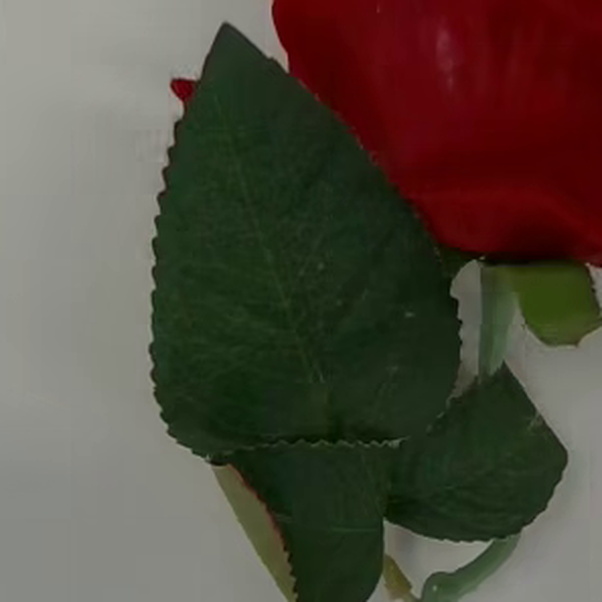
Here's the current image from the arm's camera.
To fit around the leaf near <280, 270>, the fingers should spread 3.4 centimeters.
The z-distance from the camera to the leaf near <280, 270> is 10.3 centimeters.
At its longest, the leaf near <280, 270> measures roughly 5.1 centimeters.
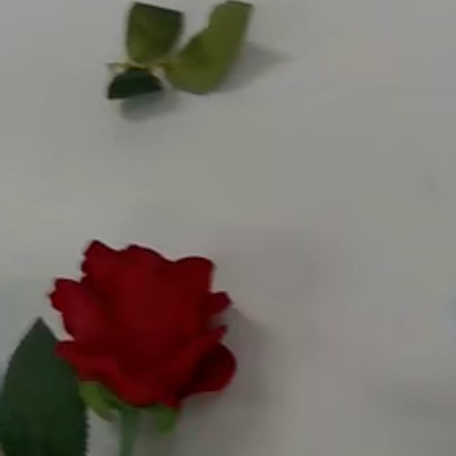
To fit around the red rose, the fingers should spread 6.6 centimeters.
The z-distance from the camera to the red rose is 30.4 centimeters.
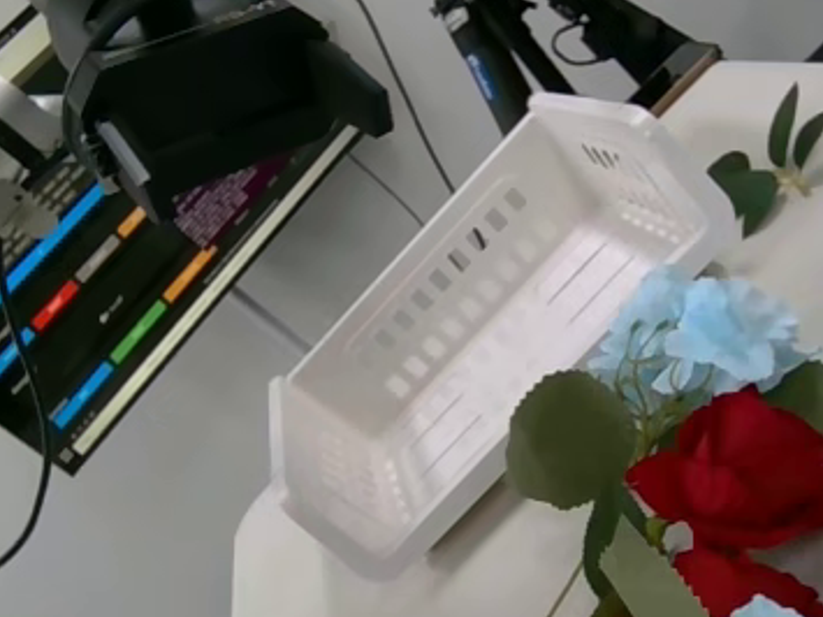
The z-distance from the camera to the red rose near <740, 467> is 39.0 centimeters.
